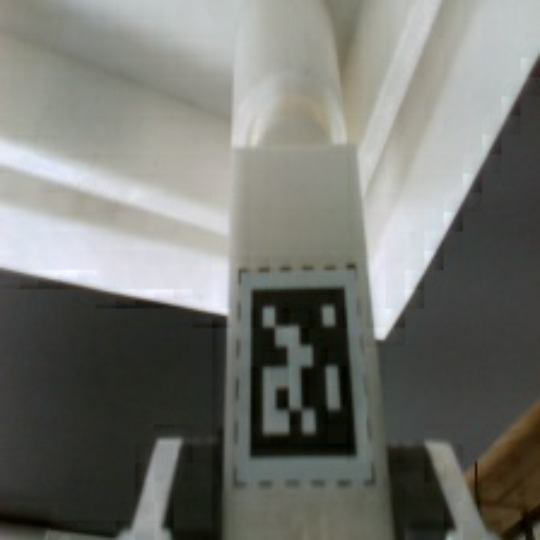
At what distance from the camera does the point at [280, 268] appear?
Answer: 0.075 m
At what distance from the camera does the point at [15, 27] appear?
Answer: 0.119 m
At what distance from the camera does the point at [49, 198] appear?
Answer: 0.123 m
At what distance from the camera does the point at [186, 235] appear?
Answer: 0.131 m
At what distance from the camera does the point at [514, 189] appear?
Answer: 0.160 m
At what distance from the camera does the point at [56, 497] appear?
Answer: 0.313 m
